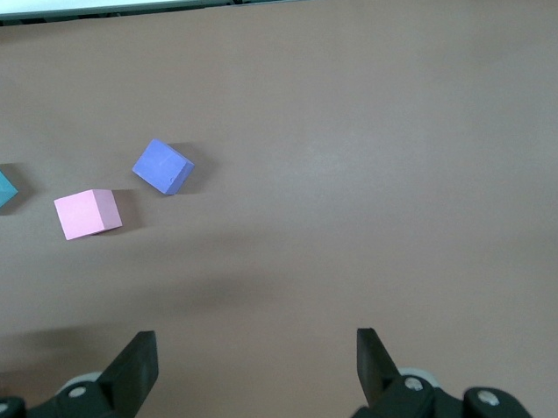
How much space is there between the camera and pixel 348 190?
1.828ft

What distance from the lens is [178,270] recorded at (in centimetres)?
56.0

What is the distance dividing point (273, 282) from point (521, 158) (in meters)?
0.46

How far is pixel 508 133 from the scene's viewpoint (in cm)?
55.5

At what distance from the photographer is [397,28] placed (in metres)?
0.55

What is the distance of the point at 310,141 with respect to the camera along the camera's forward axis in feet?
1.81

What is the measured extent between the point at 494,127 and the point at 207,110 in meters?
0.47

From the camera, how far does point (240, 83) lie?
0.55 m

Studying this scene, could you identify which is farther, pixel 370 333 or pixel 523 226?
pixel 523 226

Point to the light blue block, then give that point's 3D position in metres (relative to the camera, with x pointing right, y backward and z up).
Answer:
(3,189), at (-0.425, -0.521, 0.030)

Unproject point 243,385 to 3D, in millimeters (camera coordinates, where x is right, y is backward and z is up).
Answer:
(-60, -570, -298)

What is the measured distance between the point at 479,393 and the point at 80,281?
0.60 meters

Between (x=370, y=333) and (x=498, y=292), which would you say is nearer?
(x=370, y=333)

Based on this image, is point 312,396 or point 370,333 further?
point 312,396

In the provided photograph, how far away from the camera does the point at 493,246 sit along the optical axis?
22.18 inches

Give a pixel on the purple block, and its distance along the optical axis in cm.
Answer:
[162, 166], 49.2 cm

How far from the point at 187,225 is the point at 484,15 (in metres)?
0.59

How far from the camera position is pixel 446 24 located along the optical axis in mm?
546

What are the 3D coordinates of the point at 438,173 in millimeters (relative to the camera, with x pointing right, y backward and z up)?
(263, -557, 60)
